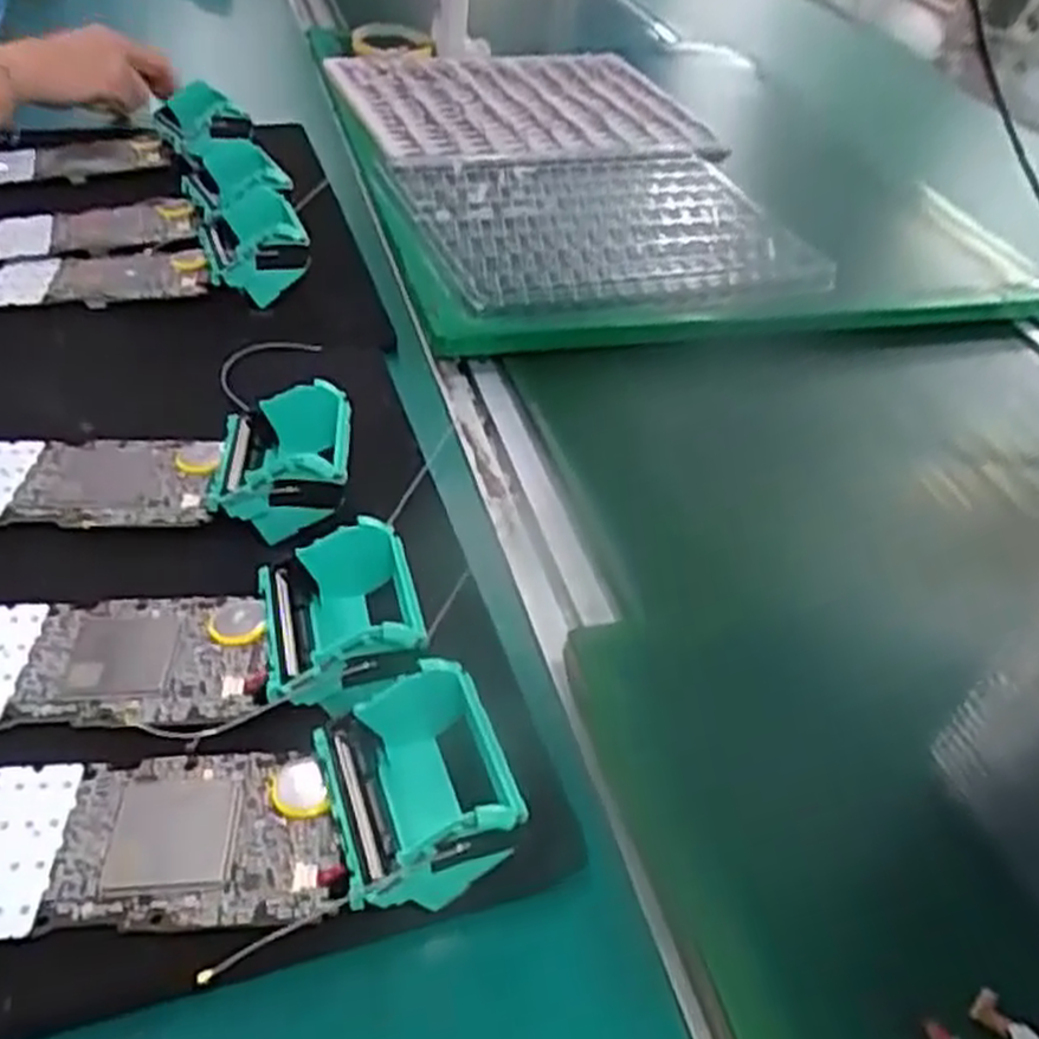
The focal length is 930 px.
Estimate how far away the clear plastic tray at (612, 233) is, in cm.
71.5
